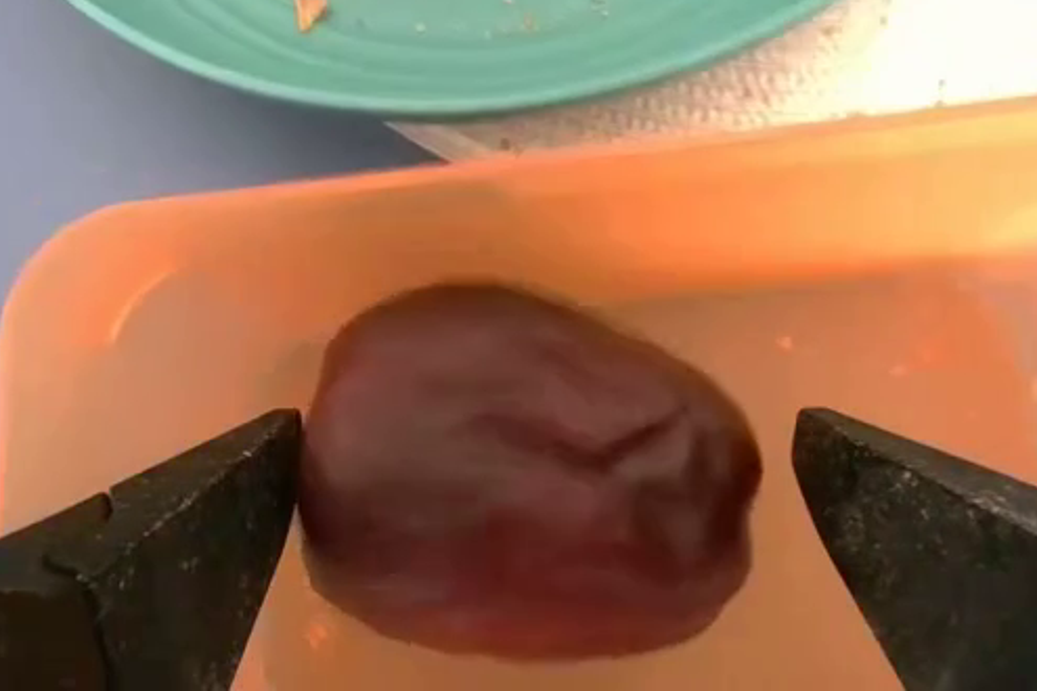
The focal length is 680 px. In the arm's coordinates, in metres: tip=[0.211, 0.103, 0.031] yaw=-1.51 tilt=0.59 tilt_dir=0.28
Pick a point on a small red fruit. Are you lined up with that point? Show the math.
Small red fruit: pixel (528, 470)
Spot straight below the gripper: (546, 434)
Gap right in the image ~ -0.002 m
Gap up in the image ~ -0.006 m
Image right, in the arm's axes = (cos(yaw), sin(yaw)) = (cos(-1.51), sin(-1.51)) = (0.061, -0.998)
Image up, in the arm's axes = (-sin(yaw), cos(yaw)) = (0.998, 0.061)
Move = gap right * image right + gap up * image up = -0.002 * (0.061, -0.998) + (-0.006) * (0.998, 0.061) = (-0.006, 0.002) m
Target = tip + move = (0.211, 0.103) + (-0.006, 0.002) = (0.205, 0.105) m
Length of the move = sqrt((-0.006)**2 + 0.002**2) = 0.006 m
Lined up (within 0.02 m)? 0.006 < 0.02, so yes
